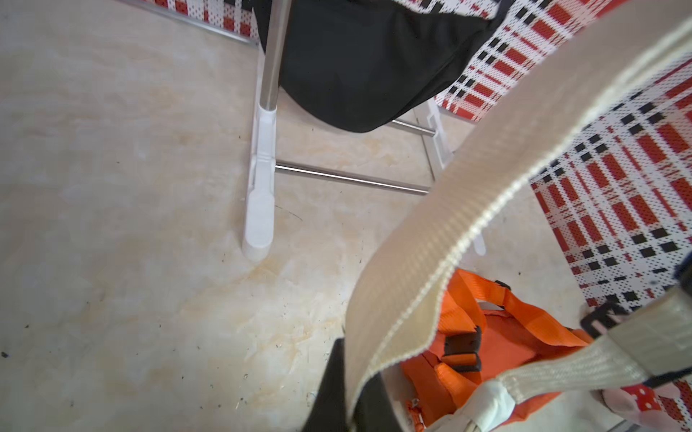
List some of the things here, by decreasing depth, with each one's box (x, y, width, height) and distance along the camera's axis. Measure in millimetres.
orange backpack: [401, 269, 192, 162], 421 mm
black cloth: [253, 0, 259, 132], 308 mm
metal drying rack: [119, 0, 334, 261], 284 mm

